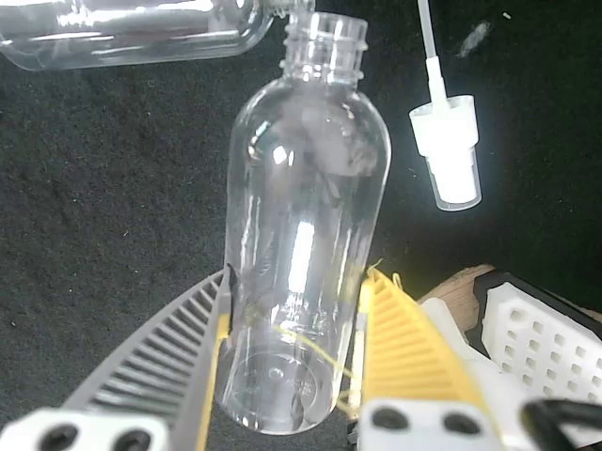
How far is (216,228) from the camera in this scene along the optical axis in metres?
0.215

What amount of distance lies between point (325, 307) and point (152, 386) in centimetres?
5.2

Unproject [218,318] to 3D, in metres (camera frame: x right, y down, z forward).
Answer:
(-0.019, 0.027, 0.114)

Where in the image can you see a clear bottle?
[306, 188]

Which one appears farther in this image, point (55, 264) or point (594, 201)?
point (55, 264)

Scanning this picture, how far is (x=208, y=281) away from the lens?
0.125m

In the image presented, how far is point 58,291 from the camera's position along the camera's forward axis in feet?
0.808

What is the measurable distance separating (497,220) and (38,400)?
293 mm

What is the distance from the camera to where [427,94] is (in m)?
0.181

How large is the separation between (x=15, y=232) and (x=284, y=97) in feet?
0.680

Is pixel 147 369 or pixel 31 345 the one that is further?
pixel 31 345

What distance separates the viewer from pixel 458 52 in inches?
6.88

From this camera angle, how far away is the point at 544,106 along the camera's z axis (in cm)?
17.5

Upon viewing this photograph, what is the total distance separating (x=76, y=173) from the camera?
0.224 m

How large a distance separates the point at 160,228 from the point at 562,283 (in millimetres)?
194

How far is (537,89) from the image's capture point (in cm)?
17.4

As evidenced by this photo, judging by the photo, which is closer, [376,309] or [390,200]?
[376,309]

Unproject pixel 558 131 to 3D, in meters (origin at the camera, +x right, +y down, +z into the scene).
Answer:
(0.110, -0.037, 0.177)
